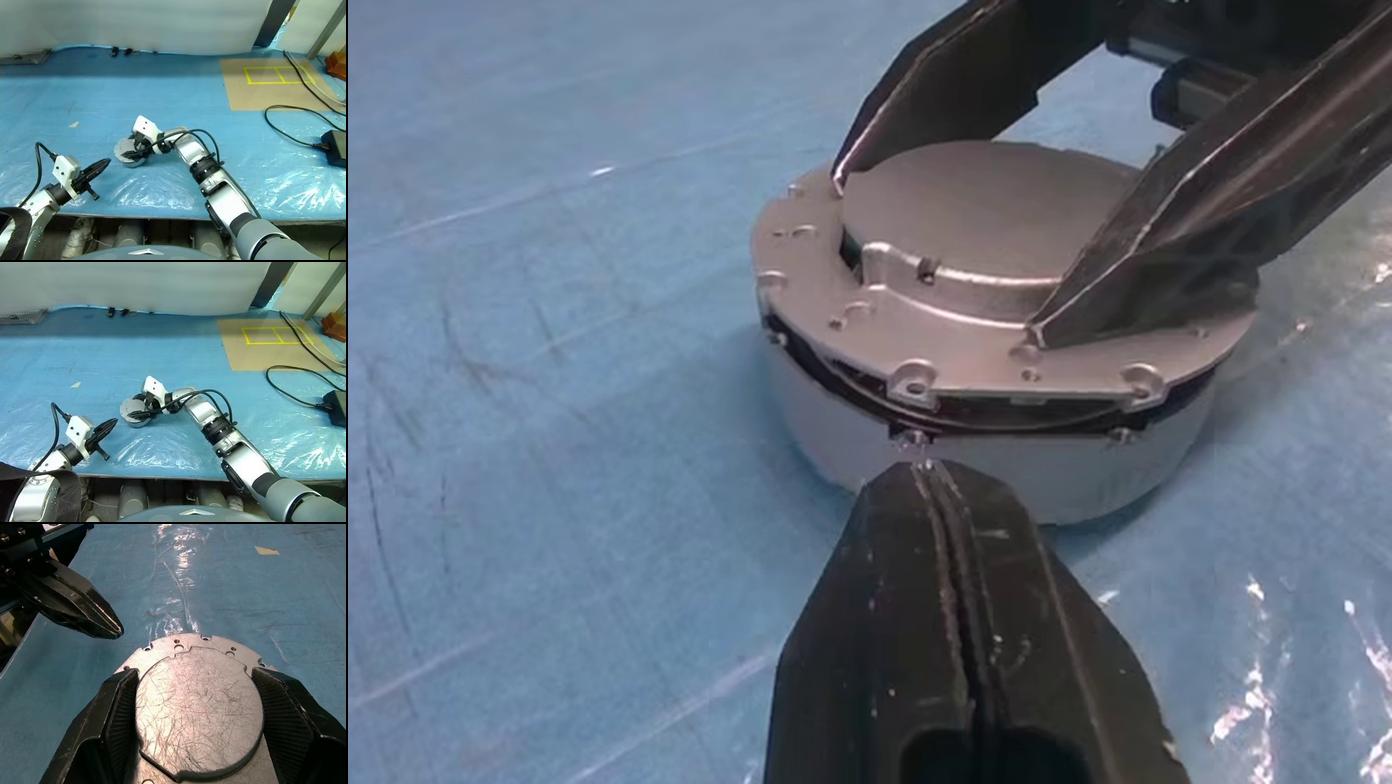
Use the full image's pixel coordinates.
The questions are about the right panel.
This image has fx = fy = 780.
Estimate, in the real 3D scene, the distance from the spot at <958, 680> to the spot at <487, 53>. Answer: 344 mm.
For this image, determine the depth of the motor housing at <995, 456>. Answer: 129 mm.
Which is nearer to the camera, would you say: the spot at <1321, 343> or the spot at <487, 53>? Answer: The spot at <1321, 343>.
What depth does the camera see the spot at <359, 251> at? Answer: 225 mm.
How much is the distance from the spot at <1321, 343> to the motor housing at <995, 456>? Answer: 113 mm.
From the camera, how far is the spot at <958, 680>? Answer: 62 mm.
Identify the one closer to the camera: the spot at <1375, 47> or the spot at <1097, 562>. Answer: The spot at <1375, 47>.
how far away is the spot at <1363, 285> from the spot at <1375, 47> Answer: 108 mm.
